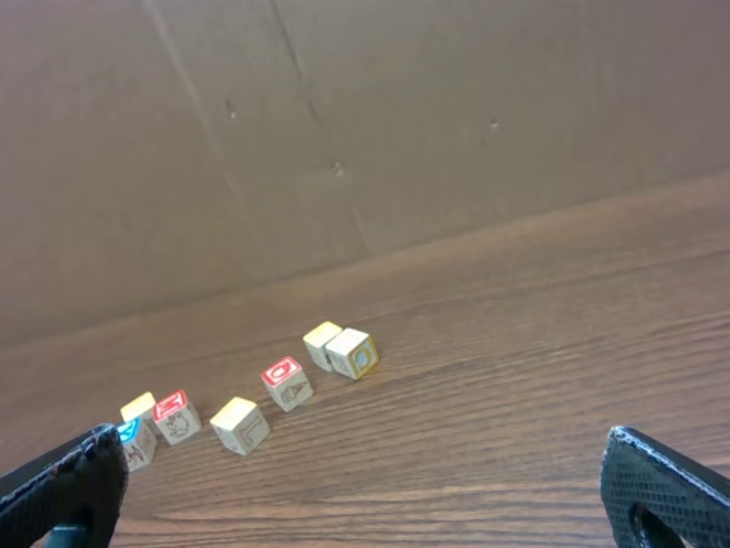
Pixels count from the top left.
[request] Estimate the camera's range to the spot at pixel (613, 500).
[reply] Estimated at 9.2cm.
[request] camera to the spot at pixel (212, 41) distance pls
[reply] Approximately 57.0cm.
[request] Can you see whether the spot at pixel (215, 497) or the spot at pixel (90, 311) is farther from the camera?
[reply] The more distant is the spot at pixel (90, 311).
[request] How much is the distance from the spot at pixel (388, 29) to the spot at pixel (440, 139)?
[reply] Looks like 13.3cm.
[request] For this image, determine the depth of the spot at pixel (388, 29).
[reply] Roughly 53.6cm from the viewpoint.
